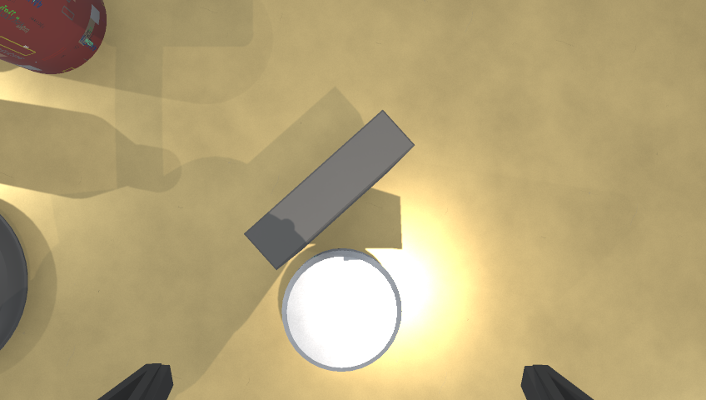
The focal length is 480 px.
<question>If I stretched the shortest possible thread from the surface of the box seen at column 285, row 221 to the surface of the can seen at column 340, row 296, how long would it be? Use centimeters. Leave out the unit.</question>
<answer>0.9</answer>
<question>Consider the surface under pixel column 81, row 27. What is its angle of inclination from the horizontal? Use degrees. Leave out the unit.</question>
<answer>86</answer>
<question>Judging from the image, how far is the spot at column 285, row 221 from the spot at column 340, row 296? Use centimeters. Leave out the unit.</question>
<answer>12.9</answer>
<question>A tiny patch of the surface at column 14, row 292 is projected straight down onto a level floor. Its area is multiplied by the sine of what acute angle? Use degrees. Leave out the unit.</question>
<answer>72</answer>
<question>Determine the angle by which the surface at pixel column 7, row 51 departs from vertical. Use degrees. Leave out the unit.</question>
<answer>3</answer>
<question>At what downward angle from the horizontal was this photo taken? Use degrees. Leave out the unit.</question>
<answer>87</answer>
